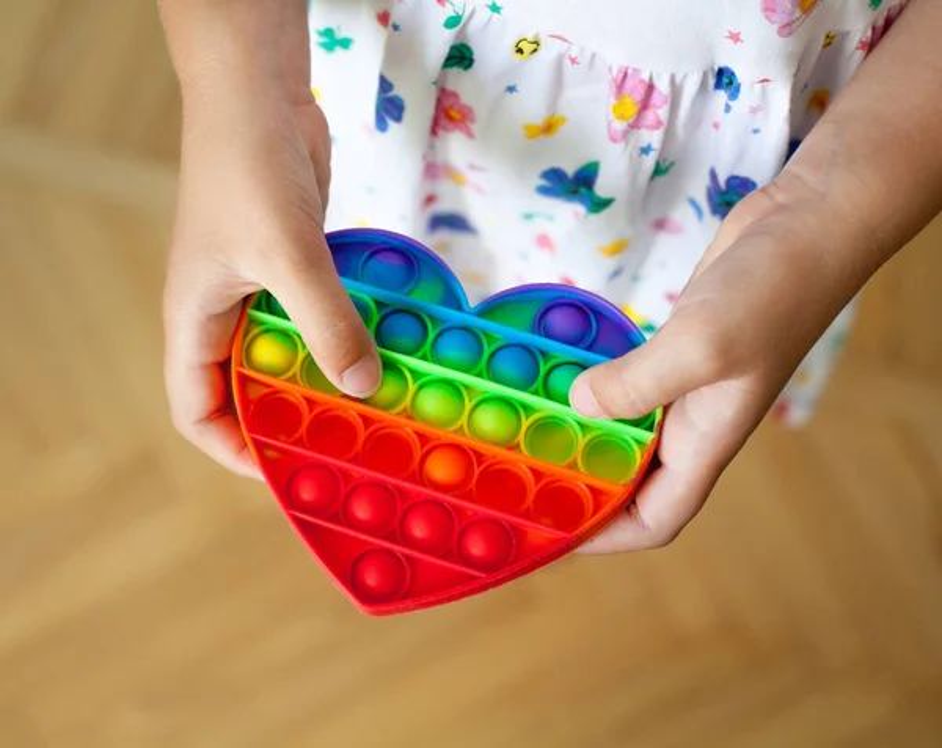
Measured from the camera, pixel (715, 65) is 18.3 inches away.
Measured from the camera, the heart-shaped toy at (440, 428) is 17.9 inches away.
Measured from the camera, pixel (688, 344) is 16.7 inches away.
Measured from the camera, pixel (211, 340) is 18.6 inches away.
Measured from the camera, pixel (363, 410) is 17.9 inches away.
